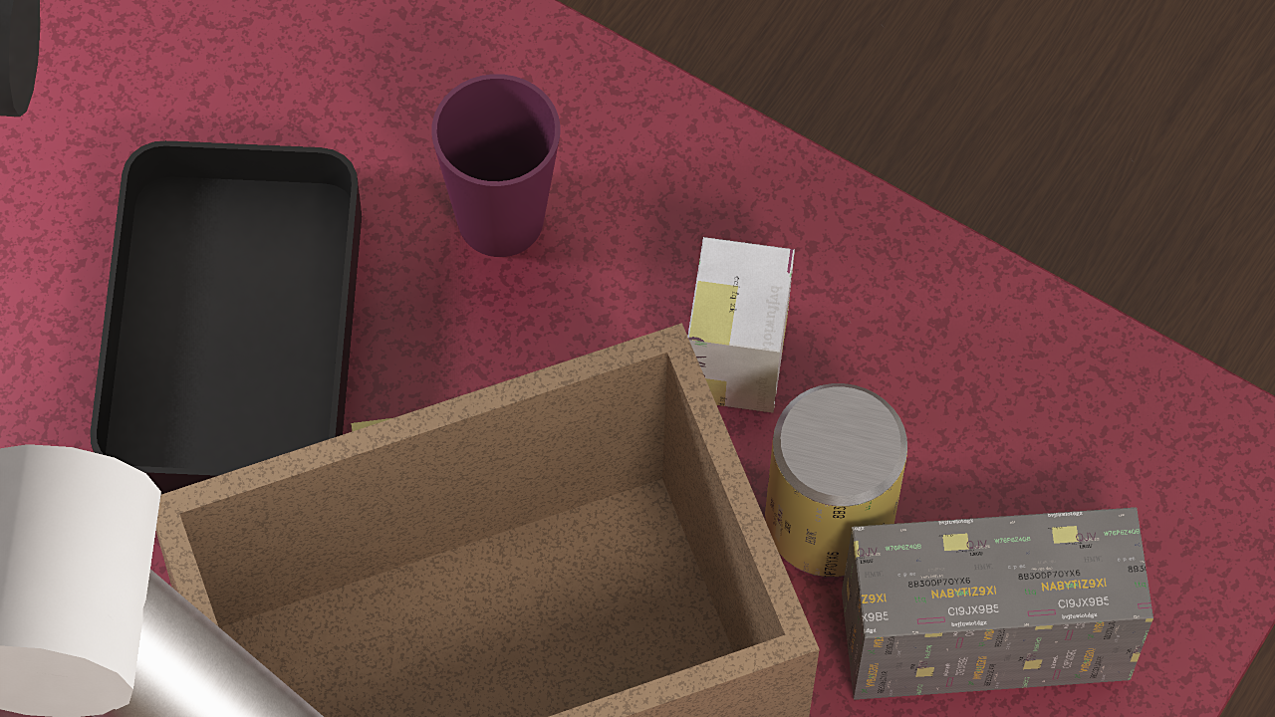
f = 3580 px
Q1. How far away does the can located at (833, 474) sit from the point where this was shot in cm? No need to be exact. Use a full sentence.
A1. From the viewpoint of this photo, the can located at (833, 474) is 196 cm away.

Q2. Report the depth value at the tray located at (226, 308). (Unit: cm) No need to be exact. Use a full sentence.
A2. The tray located at (226, 308) has a depth from the camera of 212 cm.

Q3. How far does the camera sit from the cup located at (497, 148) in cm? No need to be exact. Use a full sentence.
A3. The distance from the camera to the cup located at (497, 148) is 212 cm.

